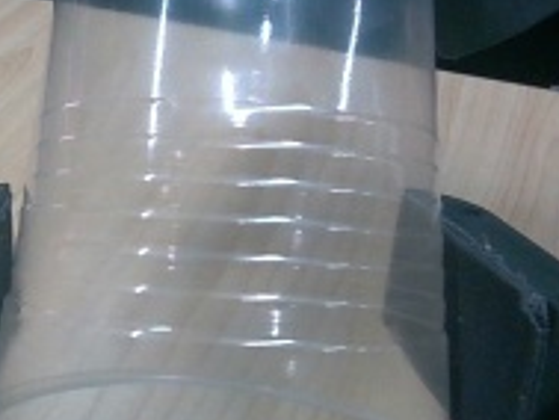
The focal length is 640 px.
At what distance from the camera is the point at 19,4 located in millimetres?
413

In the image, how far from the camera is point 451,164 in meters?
0.32

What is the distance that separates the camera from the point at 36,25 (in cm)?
39.2

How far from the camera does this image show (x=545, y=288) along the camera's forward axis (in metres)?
0.07

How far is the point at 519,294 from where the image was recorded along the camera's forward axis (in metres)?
0.07

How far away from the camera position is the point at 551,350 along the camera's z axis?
0.214 feet

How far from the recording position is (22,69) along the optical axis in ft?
1.16

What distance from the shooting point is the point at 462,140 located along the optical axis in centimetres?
33.1
